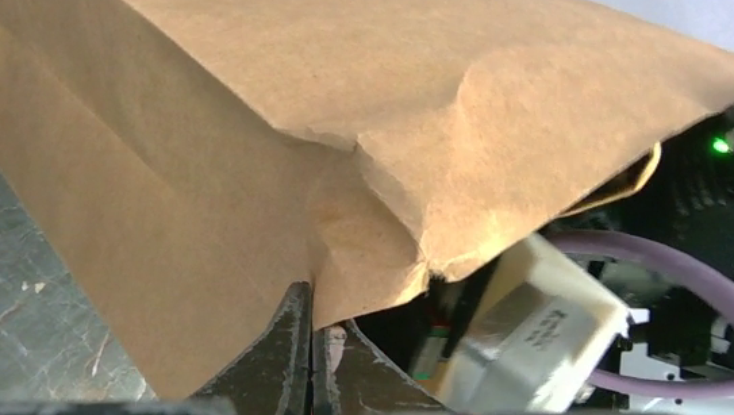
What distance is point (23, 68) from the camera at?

~0.222 meters

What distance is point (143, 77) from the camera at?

~0.165 meters

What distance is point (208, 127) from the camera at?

~0.150 meters

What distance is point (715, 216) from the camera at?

~0.184 meters

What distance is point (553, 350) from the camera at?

~0.155 meters

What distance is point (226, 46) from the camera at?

~0.154 meters

